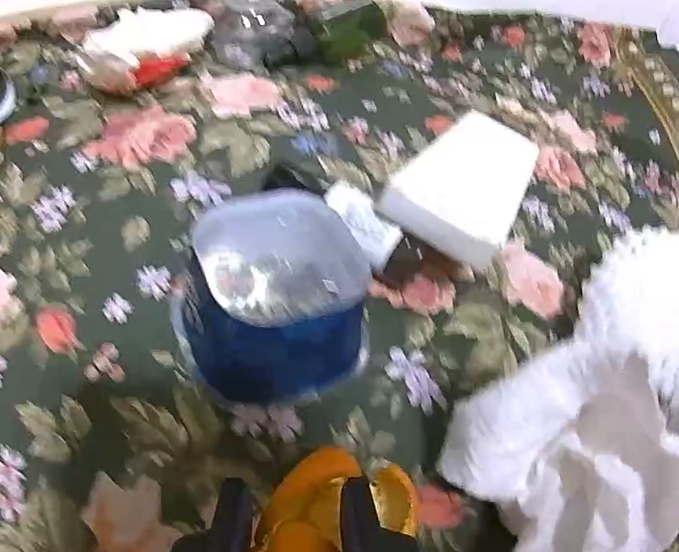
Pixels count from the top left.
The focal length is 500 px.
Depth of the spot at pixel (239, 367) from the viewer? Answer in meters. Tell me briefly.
The spot at pixel (239, 367) sits 0.152 meters from the camera.
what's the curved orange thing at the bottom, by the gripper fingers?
It looks like a piece of orange peel.
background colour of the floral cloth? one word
Green
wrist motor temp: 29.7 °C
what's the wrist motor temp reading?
29.7 °C
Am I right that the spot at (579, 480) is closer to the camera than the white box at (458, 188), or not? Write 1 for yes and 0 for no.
1
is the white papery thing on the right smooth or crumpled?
It's crumpled.
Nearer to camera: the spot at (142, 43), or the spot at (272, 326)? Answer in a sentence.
Looking at the spot at (142, 43) and the spot at (272, 326), what sits nearer the lens is the spot at (272, 326).
